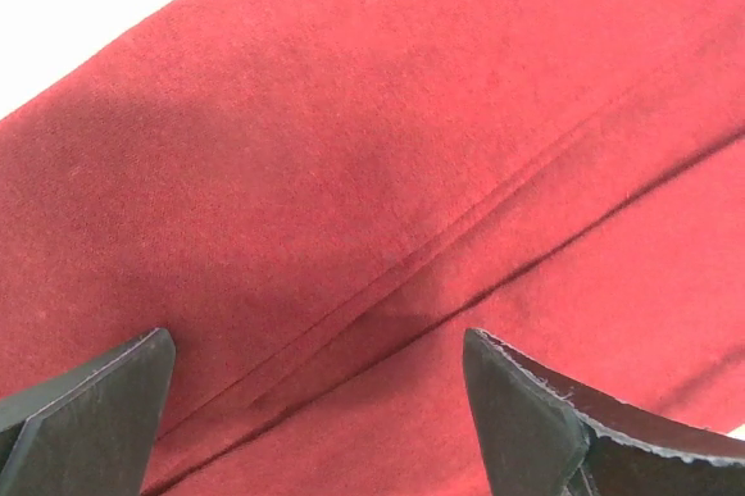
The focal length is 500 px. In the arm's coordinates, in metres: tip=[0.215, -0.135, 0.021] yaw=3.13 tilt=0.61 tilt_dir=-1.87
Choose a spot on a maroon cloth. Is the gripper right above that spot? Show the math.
Maroon cloth: at (355, 155)
Going straight down, the gripper lands at: (309, 324)
Error right in the image ≈ 0.014 m
Error up in the image ≈ 0.052 m
Image right, in the arm's axes = (cos(yaw), sin(yaw)) = (cos(3.13), sin(3.13)) = (-1.000, 0.012)
Image up, in the arm's axes = (-sin(yaw), cos(yaw)) = (-0.012, -1.000)
Move = error right · image right + error up · image up = 0.014 · (-1.000, 0.012) + 0.052 · (-0.012, -1.000) = (-0.015, -0.052) m
New position = tip + move = (0.215, -0.135) + (-0.015, -0.052) = (0.200, -0.187) m
Distance to move = √((-0.015)² + (-0.052)²) = 0.054 m
Lined up (within 0.02 m)? 0.054 ≥ 0.02, so no
